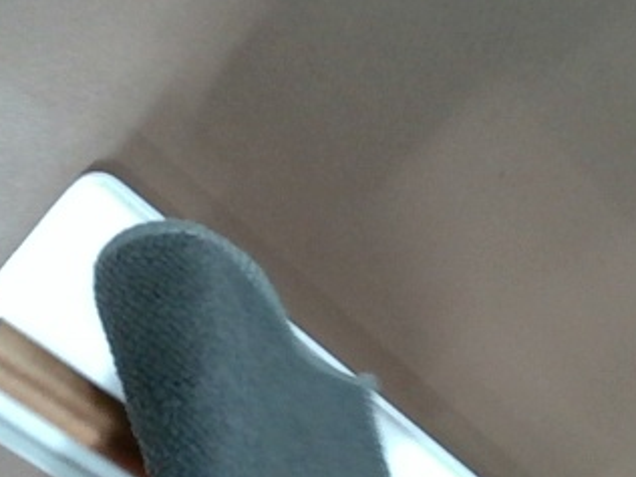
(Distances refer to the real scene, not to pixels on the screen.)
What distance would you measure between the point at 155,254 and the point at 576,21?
0.186m

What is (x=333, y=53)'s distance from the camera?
266mm

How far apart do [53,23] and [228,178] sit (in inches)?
2.92

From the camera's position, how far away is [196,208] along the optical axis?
0.898 feet

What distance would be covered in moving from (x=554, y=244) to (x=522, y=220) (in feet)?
0.057

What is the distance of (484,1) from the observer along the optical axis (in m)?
0.270

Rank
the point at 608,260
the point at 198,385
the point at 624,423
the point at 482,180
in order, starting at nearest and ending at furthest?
the point at 198,385 < the point at 482,180 < the point at 608,260 < the point at 624,423

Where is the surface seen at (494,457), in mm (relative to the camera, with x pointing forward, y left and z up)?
(331, -75, -94)

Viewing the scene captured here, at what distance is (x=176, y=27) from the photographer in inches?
10.01

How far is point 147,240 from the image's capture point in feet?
0.519

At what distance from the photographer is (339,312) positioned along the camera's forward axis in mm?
296

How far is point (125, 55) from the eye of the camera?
25.4 cm

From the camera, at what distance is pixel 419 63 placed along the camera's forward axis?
273 mm

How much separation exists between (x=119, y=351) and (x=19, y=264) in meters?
0.129

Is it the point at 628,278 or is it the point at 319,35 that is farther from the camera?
the point at 628,278

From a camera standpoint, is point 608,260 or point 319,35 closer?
point 319,35

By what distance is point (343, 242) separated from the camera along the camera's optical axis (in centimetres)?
28.7

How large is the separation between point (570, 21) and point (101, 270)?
0.635ft

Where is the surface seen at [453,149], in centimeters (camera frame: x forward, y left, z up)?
(28.5, -4.7, 3.0)

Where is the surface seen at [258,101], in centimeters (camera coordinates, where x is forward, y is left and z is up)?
(26.6, 2.0, 4.5)

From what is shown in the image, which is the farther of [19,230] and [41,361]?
[19,230]

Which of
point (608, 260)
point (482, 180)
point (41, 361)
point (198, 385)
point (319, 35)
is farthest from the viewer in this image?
point (608, 260)

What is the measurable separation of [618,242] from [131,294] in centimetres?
21.7
